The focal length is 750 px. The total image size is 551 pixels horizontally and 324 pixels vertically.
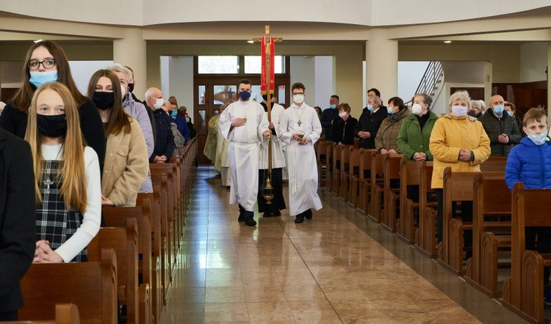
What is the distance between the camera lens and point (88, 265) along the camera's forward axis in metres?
2.87

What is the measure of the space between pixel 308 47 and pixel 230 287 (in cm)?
1394

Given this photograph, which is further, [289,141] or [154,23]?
[154,23]

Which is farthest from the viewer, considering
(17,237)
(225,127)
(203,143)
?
(203,143)

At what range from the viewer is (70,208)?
3229 millimetres

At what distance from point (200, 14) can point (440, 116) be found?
844cm

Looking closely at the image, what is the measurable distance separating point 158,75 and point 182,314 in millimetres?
14616

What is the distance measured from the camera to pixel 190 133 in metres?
19.2

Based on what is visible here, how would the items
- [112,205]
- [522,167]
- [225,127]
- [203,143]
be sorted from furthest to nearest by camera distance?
[203,143] → [225,127] → [522,167] → [112,205]

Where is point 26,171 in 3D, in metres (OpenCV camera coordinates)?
(-0.78, 0.03, 2.36)

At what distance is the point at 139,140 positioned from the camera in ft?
15.6

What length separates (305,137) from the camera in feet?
33.4

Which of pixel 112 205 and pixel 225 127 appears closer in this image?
pixel 112 205

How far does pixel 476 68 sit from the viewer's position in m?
24.1

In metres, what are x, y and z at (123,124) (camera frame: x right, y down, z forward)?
(-0.94, -0.23, 4.67)

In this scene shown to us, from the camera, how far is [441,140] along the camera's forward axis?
24.4ft

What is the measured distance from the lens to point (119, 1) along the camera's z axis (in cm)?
1531

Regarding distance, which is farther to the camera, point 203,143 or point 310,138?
point 203,143

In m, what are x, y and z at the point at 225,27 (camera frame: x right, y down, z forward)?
(-1.04, -2.84, 15.85)

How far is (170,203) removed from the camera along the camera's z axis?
24.3 feet

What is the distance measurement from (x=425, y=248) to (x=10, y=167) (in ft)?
20.0

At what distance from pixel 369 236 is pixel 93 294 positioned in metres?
6.42

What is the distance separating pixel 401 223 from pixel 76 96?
18.6 feet
